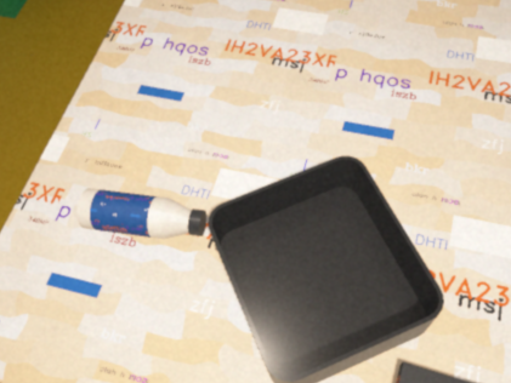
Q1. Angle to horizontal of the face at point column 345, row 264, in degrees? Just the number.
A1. 0

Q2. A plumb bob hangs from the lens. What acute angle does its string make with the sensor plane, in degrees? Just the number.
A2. 60

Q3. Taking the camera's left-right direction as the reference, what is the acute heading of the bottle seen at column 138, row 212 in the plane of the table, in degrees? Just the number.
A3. 11

